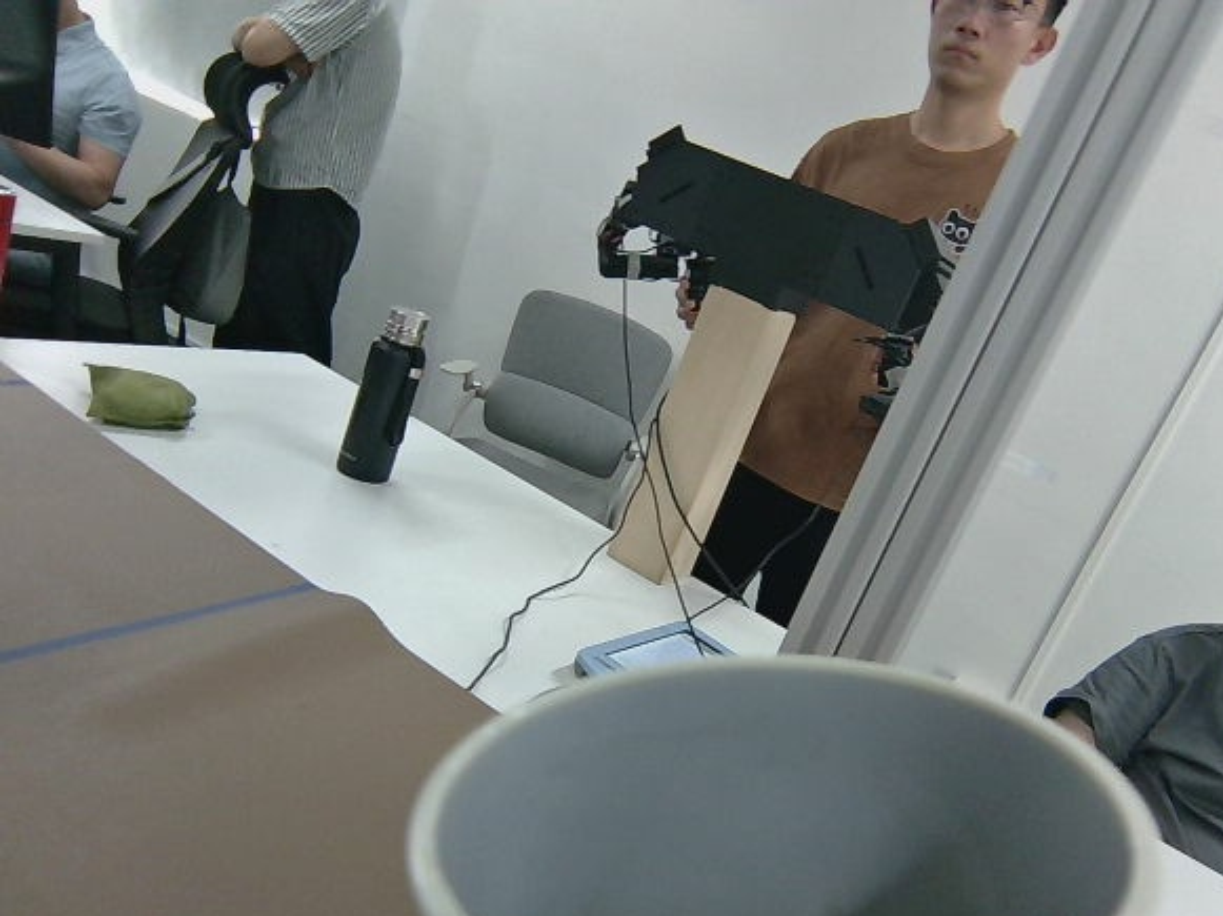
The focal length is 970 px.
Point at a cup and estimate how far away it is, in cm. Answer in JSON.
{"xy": [779, 832], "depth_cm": 16.2}
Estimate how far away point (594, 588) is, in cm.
123.3
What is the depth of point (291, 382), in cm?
154.0
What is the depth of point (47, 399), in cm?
90.9
